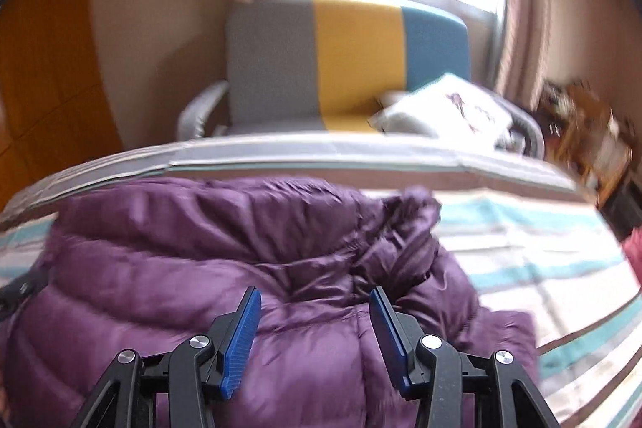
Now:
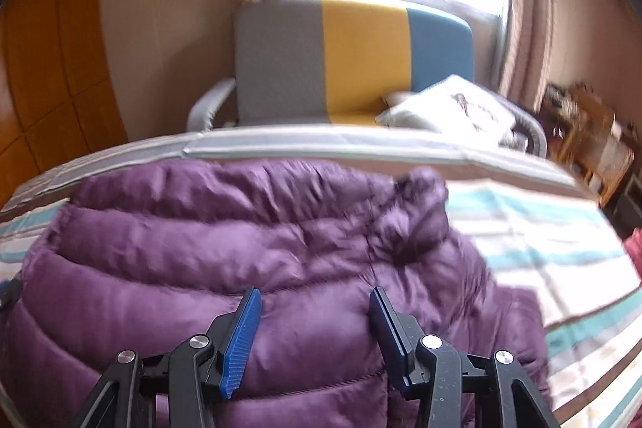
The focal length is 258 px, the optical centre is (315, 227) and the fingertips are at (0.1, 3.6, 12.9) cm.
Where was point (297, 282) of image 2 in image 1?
[281, 328]
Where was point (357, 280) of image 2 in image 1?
[341, 322]
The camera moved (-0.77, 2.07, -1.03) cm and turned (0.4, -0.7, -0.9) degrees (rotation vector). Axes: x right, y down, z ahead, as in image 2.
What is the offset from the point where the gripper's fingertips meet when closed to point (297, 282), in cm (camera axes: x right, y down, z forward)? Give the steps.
In image 1: (281, 328)
Lens distortion: too large to triangulate
Estimated depth ≈ 13.7 cm
Right of the camera = (x - centre x) × depth / focal length = (297 - 315) × 13.7 / 258 = -1.0 cm
Down from the camera = (y - centre y) × depth / focal length = (282 - 227) × 13.7 / 258 = 2.9 cm
Offset = (right, down, depth) - fingertips = (-1.0, 2.9, 13.7) - (0.1, 3.6, 12.9) = (-1.1, -0.7, 0.8) cm
Between the fingers? maybe
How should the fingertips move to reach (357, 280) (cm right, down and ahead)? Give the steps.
In image 1: (341, 322)
Lens distortion: small
Corrected for the turn = (341, 322) rotated by (-0.4, 0.7, 0.9) degrees = (343, 325)
Parallax in y = 325 - 280 = 45 px
Pixels from centre = 325 - 227 = 98 px
Depth = (focal length × move down - pixels from centre × move ahead) / parallax = (258 × 2.07 - 98 × (-1.03)) / 45 = (534.06 - (-100.94)) / 45 = 635 / 45 = 14.1 cm
Right of the camera = (x - centre x) × depth / focal length = (357 - 315) × 14.1 / 258 = 2.3 cm
Down from the camera = (y - centre y) × depth / focal length = (280 - 227) × 14.1 / 258 = 2.9 cm
Offset = (right, down, depth) - fingertips = (2.3, 2.9, 14.1) - (0.1, 3.6, 12.9) = (2.2, -0.7, 1.2) cm
Between the fingers? maybe
